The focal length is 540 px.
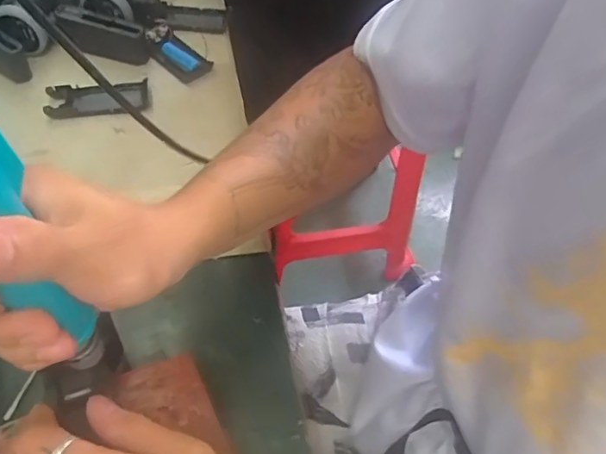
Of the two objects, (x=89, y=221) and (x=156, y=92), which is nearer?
(x=89, y=221)

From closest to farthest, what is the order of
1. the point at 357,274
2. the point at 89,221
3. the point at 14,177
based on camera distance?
the point at 14,177
the point at 89,221
the point at 357,274

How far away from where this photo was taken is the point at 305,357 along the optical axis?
0.56 meters

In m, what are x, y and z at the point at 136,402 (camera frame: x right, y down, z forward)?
(-0.104, 0.110, 0.324)

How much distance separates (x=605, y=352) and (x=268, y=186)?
191 millimetres

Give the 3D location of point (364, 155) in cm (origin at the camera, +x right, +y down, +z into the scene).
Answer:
(4.3, -5.2, 40.4)

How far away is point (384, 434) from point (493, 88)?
1.042 ft

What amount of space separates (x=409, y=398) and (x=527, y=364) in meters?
0.19

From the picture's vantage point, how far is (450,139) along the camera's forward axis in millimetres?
383

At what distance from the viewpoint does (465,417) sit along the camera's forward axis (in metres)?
0.39

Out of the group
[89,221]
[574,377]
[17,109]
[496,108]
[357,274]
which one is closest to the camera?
[89,221]

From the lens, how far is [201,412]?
32.6 centimetres

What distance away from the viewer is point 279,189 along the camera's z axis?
1.132 feet

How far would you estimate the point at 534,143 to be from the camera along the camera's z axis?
0.28 metres

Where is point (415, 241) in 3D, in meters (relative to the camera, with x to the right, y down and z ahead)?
(0.275, 0.037, 1.414)

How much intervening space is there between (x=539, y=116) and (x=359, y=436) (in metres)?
0.35

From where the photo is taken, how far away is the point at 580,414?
0.909ft

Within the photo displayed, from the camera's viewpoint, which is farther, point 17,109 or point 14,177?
point 17,109

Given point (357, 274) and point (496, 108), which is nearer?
point (496, 108)

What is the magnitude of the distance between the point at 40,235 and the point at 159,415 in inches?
6.79

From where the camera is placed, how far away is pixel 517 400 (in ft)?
1.09

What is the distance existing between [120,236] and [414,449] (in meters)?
0.33

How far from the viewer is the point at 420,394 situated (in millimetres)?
487
